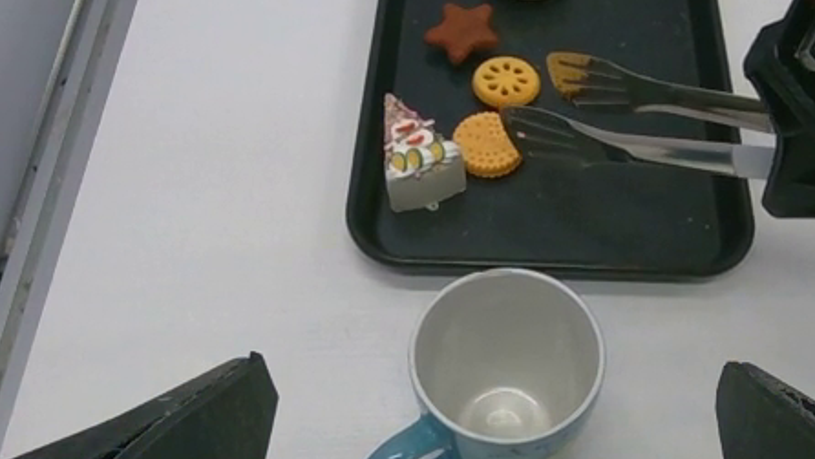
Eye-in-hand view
[request] where is the blue cup near (508, 341) relative to the round cookie near (503, 77) in camera left/right, up/down, forward/back terms?
[reply] Right: 0.6 cm, down: 16.7 cm, back: 15.0 cm
[request] Toward which side edge of the image should the black tray near (583, 222) be moved to line up with the gripper?
[reply] Left
[request] For moving the black tray near (583, 222) to the round cookie, state the direction in the image: up or down.
[reply] Up
